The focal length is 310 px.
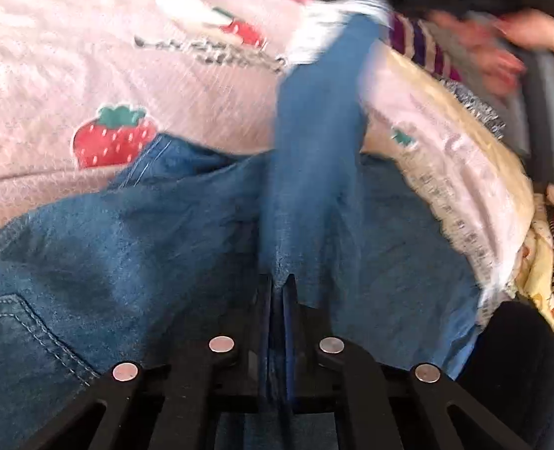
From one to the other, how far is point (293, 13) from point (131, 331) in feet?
2.01

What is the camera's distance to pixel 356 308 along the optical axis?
145 mm

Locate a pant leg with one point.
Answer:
(320, 133)

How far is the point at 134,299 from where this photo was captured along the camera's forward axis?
0.11 m

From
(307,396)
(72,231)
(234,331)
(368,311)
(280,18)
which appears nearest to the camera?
(307,396)

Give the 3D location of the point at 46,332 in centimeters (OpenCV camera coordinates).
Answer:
(-8.8, 4.2, 8.8)

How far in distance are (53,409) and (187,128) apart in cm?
18.7

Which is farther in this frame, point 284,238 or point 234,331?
point 284,238

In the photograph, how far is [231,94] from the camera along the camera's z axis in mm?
250

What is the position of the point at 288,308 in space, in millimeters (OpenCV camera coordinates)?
(4, 27, 97)

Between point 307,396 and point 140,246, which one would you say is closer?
point 307,396

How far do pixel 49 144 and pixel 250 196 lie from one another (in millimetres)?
130

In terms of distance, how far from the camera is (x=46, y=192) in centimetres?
12.6

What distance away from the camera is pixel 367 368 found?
0.217ft

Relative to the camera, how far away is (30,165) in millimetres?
131

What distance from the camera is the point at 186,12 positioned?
31.9 centimetres

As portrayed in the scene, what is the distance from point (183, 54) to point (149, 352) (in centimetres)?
27.3

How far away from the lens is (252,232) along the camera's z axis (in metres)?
0.14

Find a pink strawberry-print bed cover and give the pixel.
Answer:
(25, 59)
